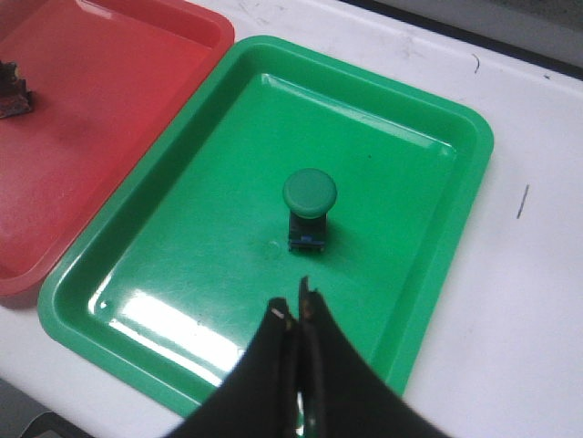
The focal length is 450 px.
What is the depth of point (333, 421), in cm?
6.4
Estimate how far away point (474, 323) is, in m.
0.34
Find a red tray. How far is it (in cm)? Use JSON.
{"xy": [110, 67], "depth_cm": 46.5}
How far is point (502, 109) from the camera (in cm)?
44.3
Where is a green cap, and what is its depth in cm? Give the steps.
Pixel: (311, 192)
Opposite edges: (287, 205), (333, 181)
Span in pixels = √((333 - 287)² + (205 - 181)²) = 52 px
Physical span ≈ 3.7 cm
Distance from the camera = focal length · physical span / span in pixels = 450 · 3.7 / 52 = 32.0 cm
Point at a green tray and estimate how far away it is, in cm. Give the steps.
Pixel: (160, 291)
Opposite edges: (199, 403), (326, 57)
Span in pixels = √((326 - 199)² + (403 - 57)²) = 369 px
Physical span ≈ 31.9 cm
Distance from the camera = focal length · physical span / span in pixels = 450 · 31.9 / 369 = 38.9 cm
